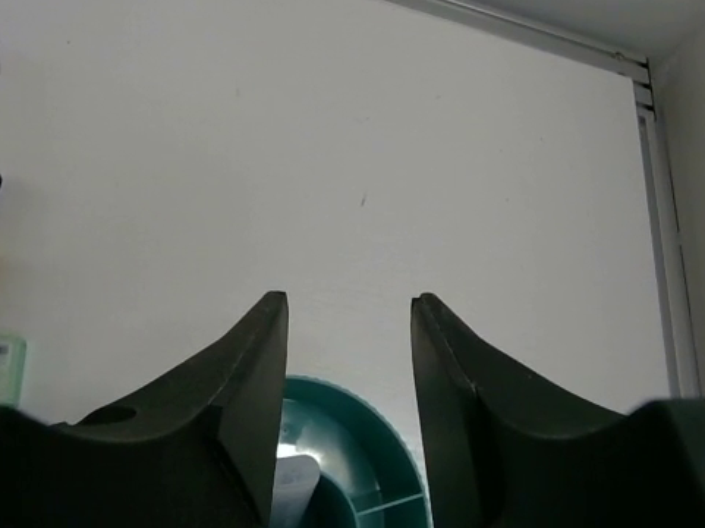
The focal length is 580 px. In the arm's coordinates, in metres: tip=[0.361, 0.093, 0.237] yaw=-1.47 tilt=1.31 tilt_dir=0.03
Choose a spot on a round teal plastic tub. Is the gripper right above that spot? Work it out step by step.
Round teal plastic tub: at (367, 500)
Going straight down, the gripper lands at: (257, 417)
Error right in the image ≈ 0.055 m
Error up in the image ≈ -0.049 m
Image right, in the arm's axes = (cos(yaw), sin(yaw)) = (cos(-1.47), sin(-1.47)) = (0.101, -0.995)
Image up, in the arm's axes = (-sin(yaw), cos(yaw)) = (0.995, 0.101)
Move = error right · image right + error up · image up = 0.055 · (0.101, -0.995) + (-0.049) · (0.995, 0.101) = (-0.043, -0.060) m
Target = tip + move = (0.361, 0.093) + (-0.043, -0.060) = (0.318, 0.033) m
Distance to move = √((-0.043)² + (-0.060)²) = 0.074 m
Lined up (within 0.02 m)? 0.074 ≥ 0.02, so no
